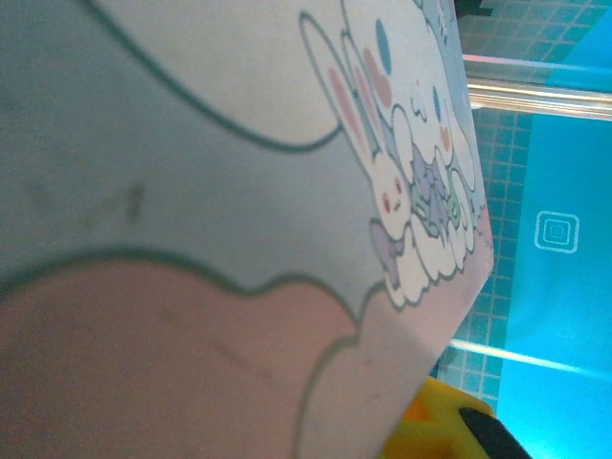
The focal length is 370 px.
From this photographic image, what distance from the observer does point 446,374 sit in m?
0.685

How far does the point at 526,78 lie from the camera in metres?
0.691

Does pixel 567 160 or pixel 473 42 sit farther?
pixel 567 160

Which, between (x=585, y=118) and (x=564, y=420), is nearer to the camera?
(x=564, y=420)

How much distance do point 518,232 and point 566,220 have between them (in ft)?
0.293

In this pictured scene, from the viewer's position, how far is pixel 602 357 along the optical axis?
64.7 cm

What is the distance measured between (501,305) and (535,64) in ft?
1.436

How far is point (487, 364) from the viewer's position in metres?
0.676

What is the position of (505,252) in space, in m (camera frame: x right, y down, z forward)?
(0.380, 0.046, 0.705)

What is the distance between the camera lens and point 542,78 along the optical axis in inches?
26.82

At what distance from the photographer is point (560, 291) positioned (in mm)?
678

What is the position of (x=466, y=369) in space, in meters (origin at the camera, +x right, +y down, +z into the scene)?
(0.295, 0.259, 0.680)

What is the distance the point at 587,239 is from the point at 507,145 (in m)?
0.228

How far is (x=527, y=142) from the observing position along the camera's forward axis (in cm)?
73.1

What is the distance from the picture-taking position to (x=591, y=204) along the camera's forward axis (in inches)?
27.30

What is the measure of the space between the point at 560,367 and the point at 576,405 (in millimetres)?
65

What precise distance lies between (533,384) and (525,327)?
10.0cm

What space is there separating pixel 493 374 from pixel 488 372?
0.034ft

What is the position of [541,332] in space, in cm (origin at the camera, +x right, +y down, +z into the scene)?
(43.0, 18.8, 67.2)

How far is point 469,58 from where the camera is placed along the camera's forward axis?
677mm
